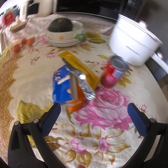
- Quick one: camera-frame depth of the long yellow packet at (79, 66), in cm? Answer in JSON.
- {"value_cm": 17.3}
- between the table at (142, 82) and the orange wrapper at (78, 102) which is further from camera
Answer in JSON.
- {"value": "table"}
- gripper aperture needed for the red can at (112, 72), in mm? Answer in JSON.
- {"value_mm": 45}
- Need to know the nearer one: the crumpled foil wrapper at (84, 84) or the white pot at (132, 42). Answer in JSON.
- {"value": "crumpled foil wrapper"}
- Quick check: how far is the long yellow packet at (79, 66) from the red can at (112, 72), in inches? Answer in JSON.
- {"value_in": 3.0}
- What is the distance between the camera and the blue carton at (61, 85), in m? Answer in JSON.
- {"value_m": 0.160}
